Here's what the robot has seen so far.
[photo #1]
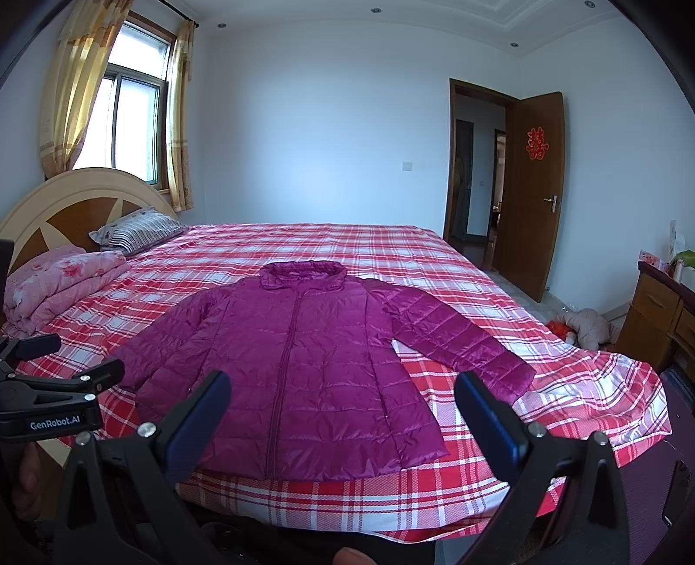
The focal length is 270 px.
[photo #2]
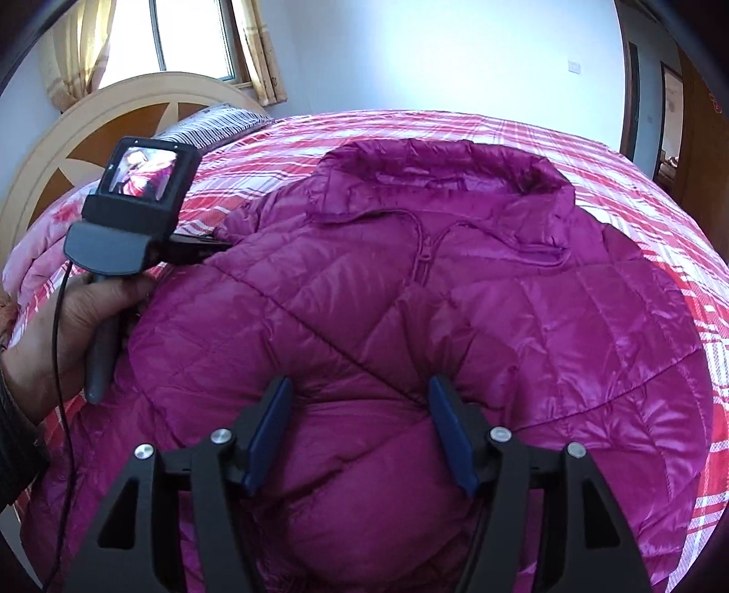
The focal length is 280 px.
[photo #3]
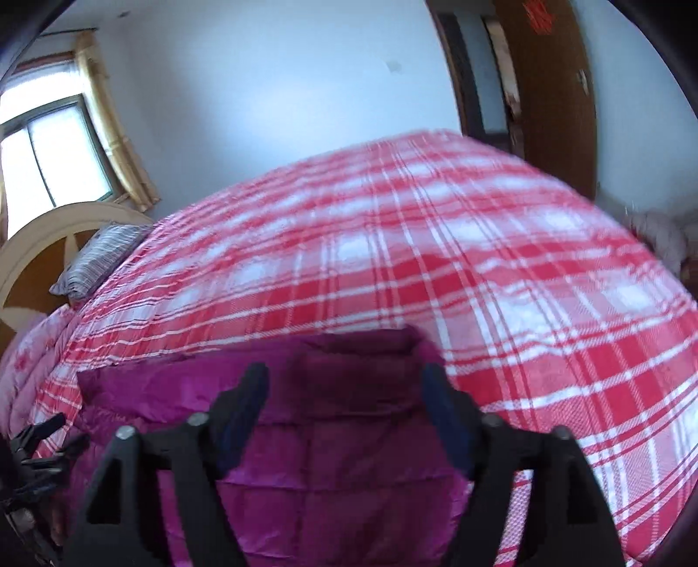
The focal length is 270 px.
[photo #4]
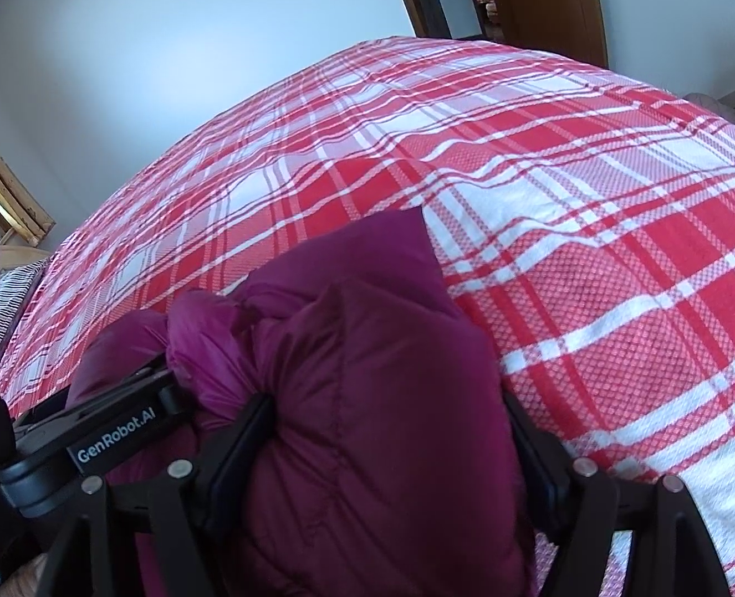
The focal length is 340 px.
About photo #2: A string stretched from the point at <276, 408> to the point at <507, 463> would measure 8 cm.
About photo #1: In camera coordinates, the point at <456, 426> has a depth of 30 cm.
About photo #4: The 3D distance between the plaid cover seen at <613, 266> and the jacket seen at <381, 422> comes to 10 cm.
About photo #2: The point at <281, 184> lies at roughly 34 cm from the camera.
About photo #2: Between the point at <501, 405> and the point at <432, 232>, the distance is 13 cm.
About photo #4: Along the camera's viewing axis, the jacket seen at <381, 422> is 8 cm out.
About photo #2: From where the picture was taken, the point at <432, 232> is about 19 cm away.
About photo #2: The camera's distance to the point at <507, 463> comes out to 6 cm.
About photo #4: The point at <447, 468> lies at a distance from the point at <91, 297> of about 46 cm.
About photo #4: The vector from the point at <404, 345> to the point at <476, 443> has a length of 3 cm.
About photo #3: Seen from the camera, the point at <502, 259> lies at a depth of 26 cm.
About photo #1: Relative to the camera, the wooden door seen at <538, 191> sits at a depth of 182 cm.
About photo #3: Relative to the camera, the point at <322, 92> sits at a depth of 147 cm.
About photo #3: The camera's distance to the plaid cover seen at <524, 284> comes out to 23 cm.
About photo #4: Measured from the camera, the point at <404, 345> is 9 cm away.
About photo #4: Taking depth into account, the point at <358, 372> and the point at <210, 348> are 6 cm apart.
